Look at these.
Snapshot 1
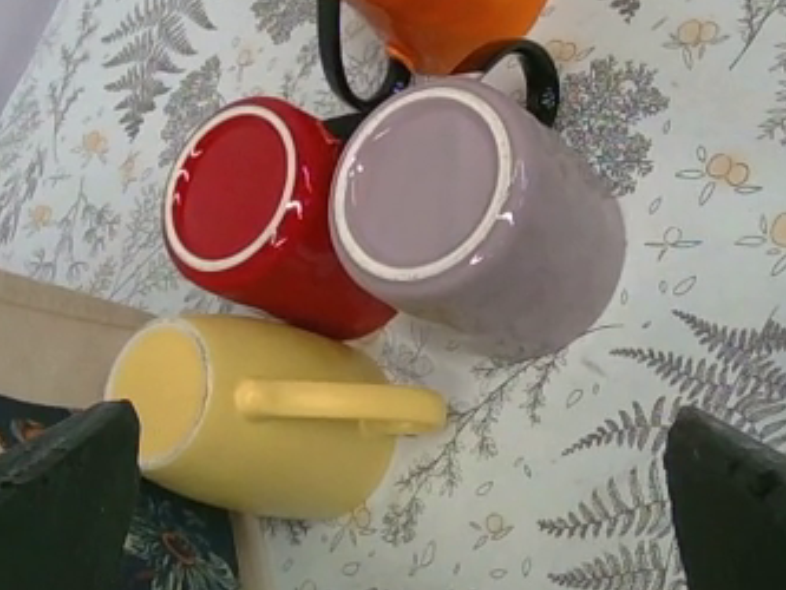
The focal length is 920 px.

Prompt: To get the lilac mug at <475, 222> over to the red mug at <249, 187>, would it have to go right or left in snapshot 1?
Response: left

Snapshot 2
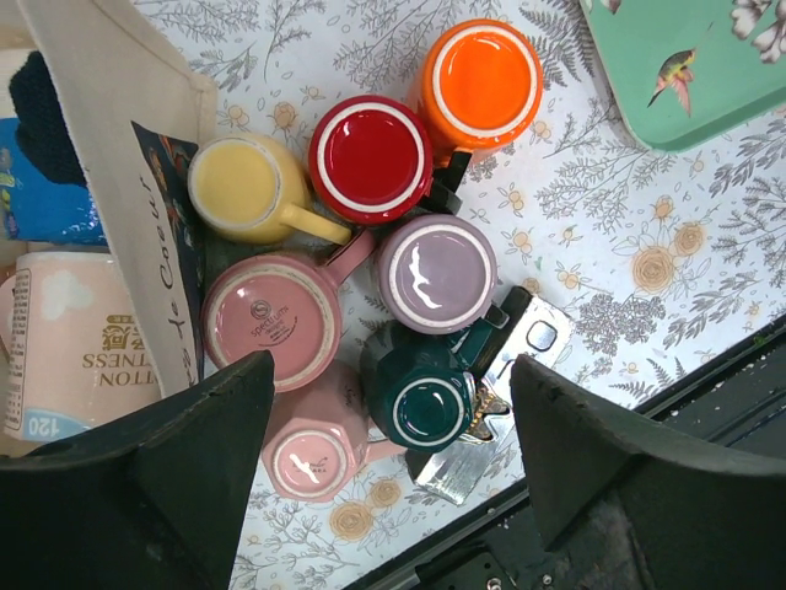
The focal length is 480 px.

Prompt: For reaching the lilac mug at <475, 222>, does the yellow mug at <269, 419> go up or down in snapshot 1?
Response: up

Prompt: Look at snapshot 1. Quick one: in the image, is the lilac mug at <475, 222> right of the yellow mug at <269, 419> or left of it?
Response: right

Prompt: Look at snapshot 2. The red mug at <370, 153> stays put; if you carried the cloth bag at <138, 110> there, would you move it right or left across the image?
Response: right

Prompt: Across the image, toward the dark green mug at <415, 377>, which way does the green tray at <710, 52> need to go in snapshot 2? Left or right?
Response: left

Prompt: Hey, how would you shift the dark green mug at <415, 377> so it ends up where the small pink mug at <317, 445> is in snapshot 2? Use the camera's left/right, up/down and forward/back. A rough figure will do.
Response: left: 0.06 m / down: 0.04 m / forward: 0.00 m

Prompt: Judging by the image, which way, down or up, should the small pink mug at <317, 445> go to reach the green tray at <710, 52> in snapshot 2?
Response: up

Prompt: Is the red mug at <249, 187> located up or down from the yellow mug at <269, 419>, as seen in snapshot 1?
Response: up

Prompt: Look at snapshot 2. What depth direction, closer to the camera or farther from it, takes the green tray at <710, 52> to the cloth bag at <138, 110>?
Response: closer

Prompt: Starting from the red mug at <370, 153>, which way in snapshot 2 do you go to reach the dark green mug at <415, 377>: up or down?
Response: down

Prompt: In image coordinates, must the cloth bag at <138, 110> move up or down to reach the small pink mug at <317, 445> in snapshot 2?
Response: down

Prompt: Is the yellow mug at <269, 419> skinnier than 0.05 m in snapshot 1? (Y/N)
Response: N

